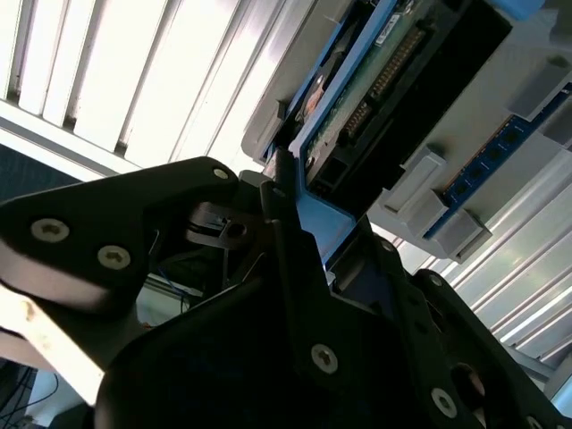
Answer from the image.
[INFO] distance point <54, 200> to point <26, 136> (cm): 25.4
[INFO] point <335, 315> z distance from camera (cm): 7.6
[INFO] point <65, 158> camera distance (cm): 27.6
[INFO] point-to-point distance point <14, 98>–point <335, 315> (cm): 29.5
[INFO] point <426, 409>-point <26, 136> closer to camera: point <426, 409>
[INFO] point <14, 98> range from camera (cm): 25.6
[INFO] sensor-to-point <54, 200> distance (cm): 7.2
